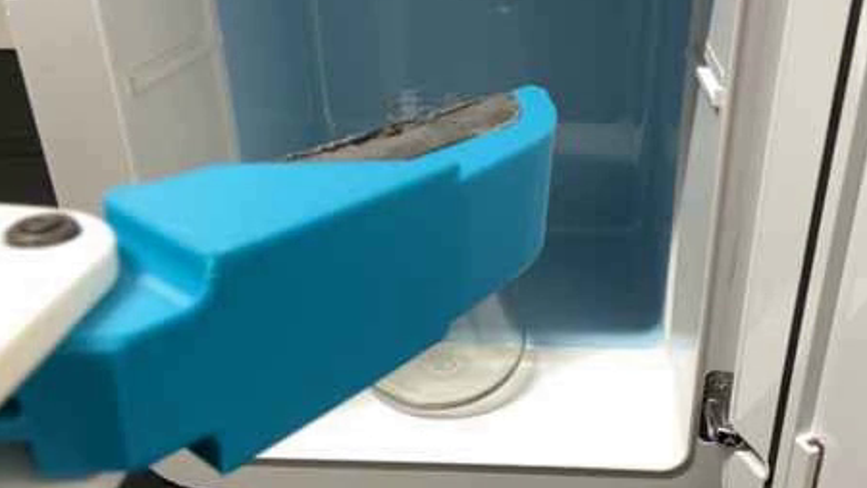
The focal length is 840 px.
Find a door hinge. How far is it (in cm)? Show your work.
Pixel: (717, 429)
Edge pixels: (722, 373), (722, 444)
Size in the image = 444 - 373 = 71 px
True size ~ 2.7 cm
Depth = focal length * true size / size in the image = 840 * 2.7 / 71 = 31.9 cm
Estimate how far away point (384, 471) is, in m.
0.363
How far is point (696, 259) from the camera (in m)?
0.343
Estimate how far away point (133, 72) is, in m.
0.311
